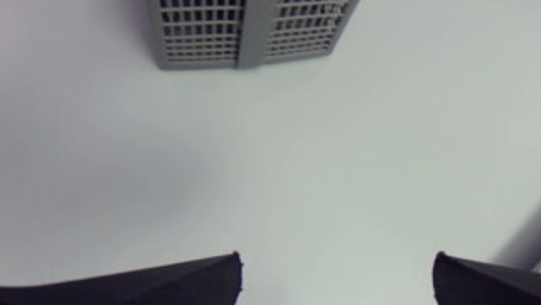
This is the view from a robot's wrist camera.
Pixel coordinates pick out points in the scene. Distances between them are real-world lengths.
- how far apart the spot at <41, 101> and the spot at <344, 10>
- 24.8cm
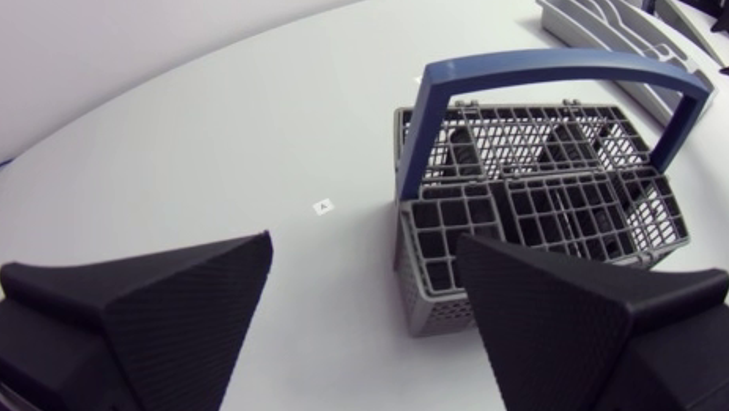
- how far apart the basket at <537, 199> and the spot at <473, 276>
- 13.8cm
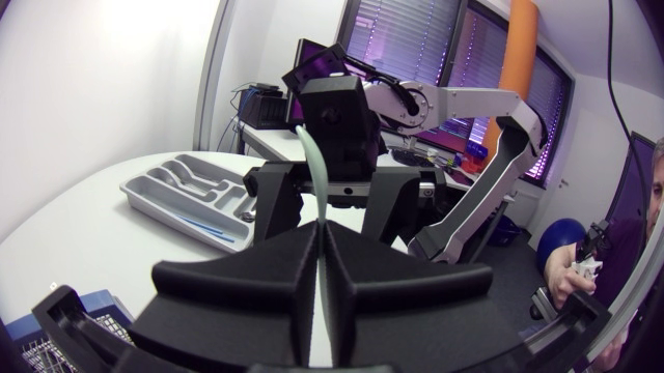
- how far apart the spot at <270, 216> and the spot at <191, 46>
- 112.2cm
